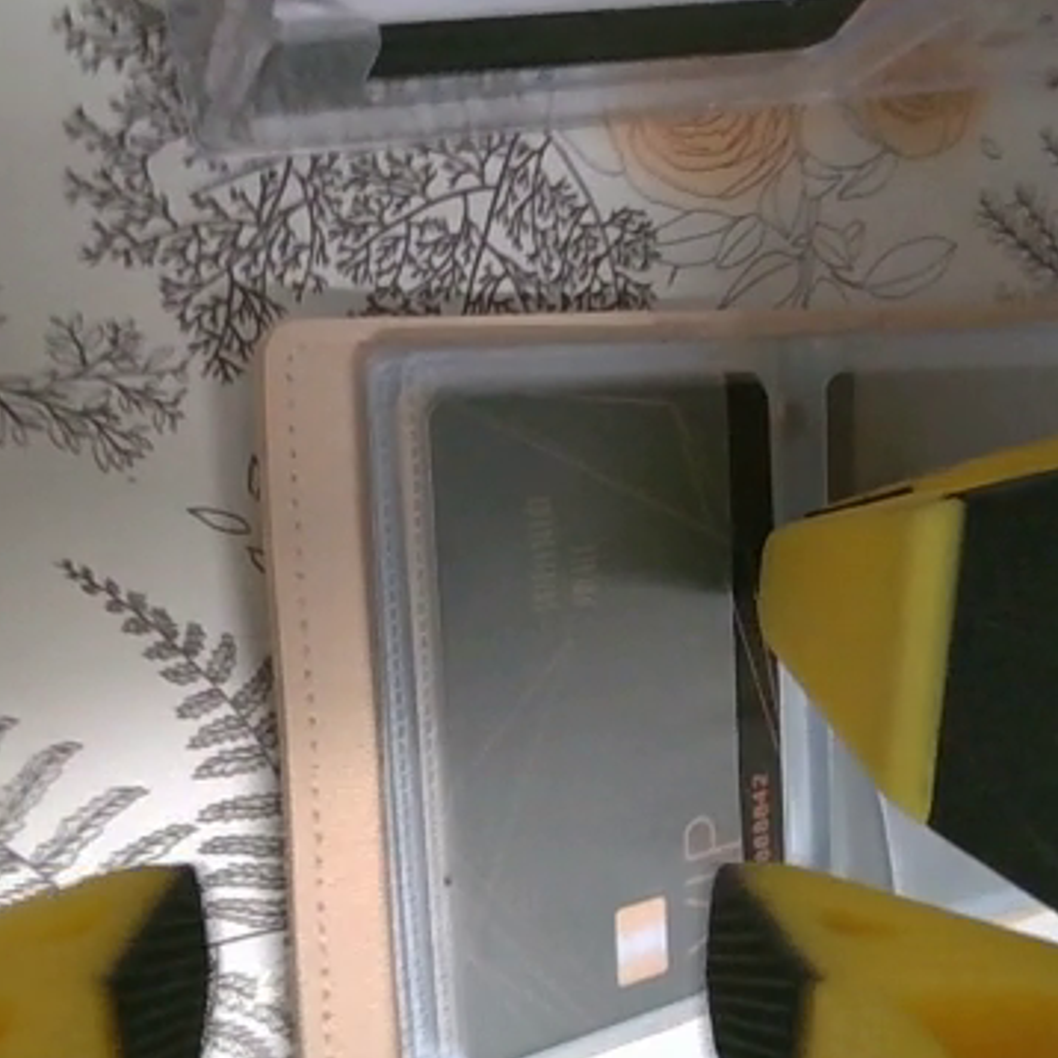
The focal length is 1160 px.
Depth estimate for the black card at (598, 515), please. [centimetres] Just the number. 15.2
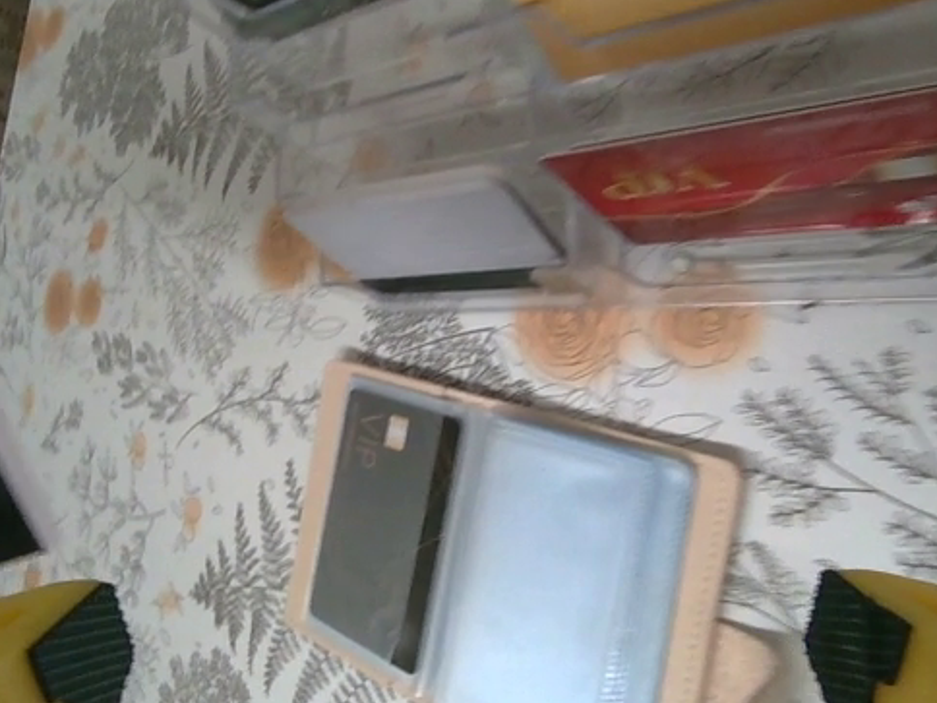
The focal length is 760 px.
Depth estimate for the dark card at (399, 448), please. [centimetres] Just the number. 26.0
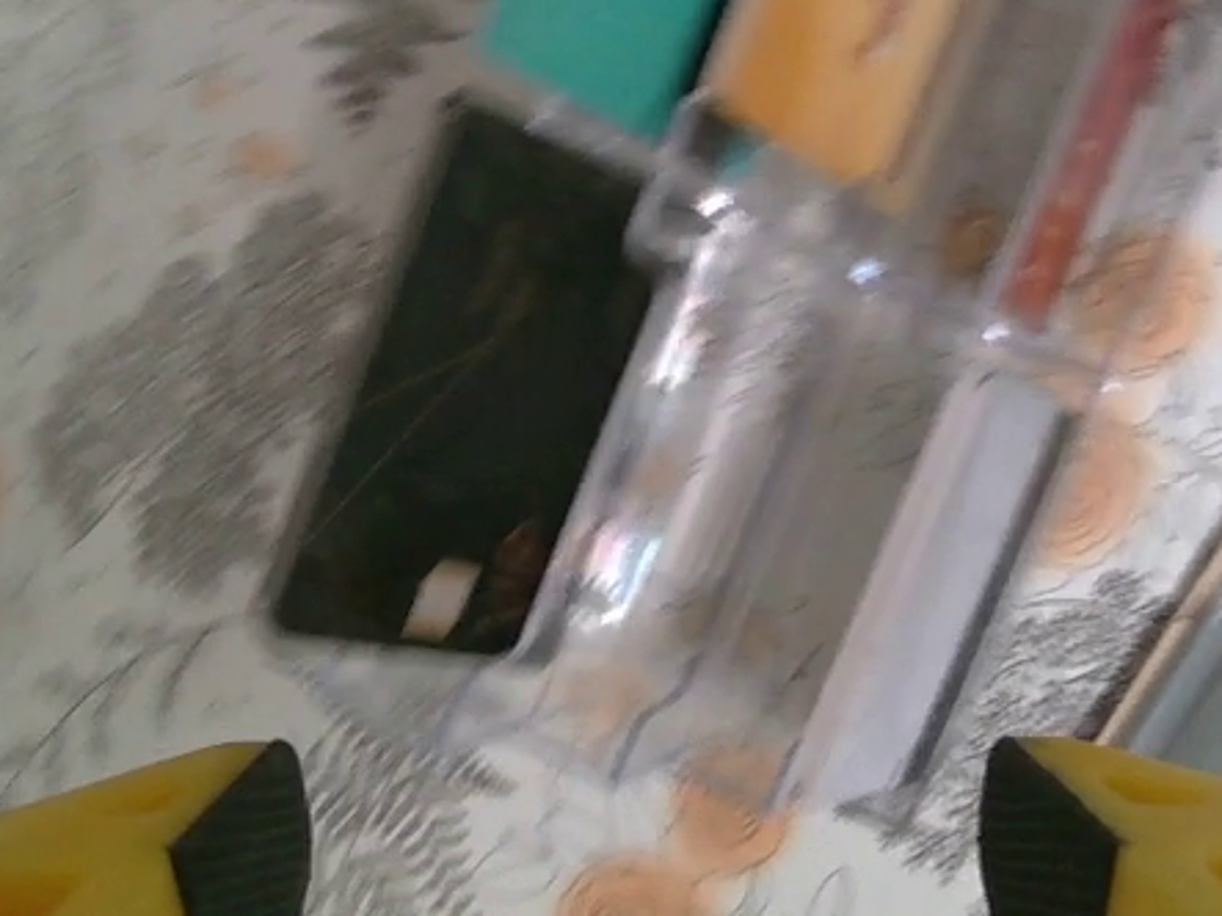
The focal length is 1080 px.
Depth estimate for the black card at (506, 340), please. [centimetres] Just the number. 16.8
